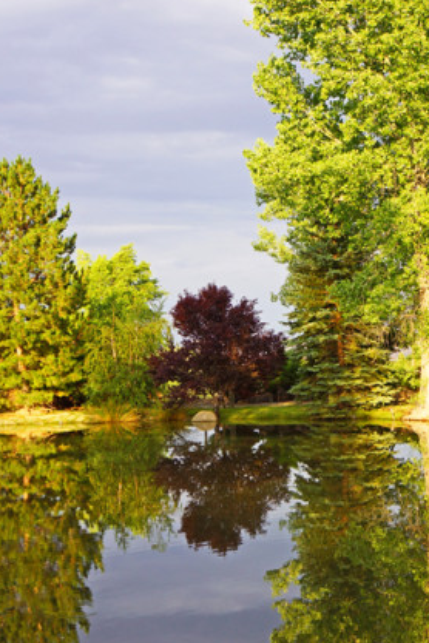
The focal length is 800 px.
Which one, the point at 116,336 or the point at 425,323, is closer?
the point at 425,323

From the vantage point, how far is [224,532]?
1123cm

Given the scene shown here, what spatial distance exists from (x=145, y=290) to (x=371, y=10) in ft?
158

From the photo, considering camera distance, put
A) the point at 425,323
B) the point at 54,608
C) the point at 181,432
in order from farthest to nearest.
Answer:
the point at 181,432
the point at 425,323
the point at 54,608

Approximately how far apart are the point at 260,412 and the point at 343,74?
16484mm

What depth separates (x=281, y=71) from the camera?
30.9m

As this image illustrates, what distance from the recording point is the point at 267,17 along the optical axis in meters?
30.9

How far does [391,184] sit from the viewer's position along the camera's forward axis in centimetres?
2854

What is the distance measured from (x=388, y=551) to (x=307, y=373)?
34700 millimetres

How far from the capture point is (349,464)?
57.6 feet

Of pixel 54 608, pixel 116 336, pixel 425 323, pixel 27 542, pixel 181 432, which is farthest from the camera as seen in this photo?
pixel 116 336

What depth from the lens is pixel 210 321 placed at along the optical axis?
38.0m

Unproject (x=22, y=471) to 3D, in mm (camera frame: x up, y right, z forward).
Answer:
(-3722, -4736, 19812)

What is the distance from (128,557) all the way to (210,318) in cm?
2830

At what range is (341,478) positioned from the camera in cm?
1529

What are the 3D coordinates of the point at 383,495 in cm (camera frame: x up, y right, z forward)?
(-288, 279, 1278)

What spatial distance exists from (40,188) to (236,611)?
4365cm

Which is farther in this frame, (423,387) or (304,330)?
(304,330)

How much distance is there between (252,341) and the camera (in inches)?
1501

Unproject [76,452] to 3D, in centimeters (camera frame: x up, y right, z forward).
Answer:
(-412, -430, 2495)

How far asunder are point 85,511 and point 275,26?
23046 mm

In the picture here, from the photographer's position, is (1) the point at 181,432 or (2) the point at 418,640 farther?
(1) the point at 181,432

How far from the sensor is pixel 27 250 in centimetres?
4700
